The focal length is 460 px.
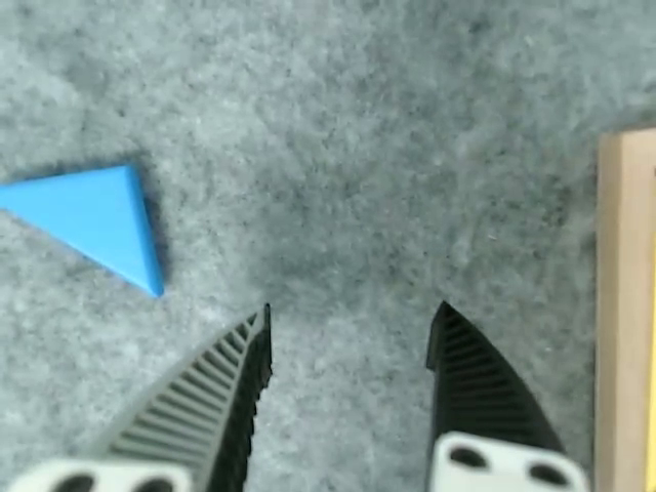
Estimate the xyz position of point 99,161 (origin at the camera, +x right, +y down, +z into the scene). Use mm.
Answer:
(-56, -21, 115)

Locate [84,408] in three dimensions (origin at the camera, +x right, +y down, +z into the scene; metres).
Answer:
(-0.067, 0.045, 0.129)

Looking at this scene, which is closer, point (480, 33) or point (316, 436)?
point (480, 33)

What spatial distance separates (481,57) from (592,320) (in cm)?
7.6

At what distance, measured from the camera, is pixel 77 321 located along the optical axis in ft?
0.407

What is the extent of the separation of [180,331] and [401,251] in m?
0.063

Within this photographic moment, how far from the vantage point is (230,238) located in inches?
4.70

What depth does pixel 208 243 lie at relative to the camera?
4.70 inches

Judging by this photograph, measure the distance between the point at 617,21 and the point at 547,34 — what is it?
0.056 feet

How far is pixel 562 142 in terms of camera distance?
0.380ft

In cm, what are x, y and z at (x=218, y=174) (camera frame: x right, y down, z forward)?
(-2.6, -1.8, 11.6)

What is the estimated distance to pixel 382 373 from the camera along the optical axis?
0.129 metres

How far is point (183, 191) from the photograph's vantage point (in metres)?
0.117

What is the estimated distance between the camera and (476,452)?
0.072m

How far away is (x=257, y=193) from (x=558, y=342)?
0.299 ft

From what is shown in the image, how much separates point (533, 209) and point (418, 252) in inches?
1.22

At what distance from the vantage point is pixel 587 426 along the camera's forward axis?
134mm

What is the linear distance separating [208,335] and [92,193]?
0.046m

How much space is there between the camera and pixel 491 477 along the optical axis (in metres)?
0.067
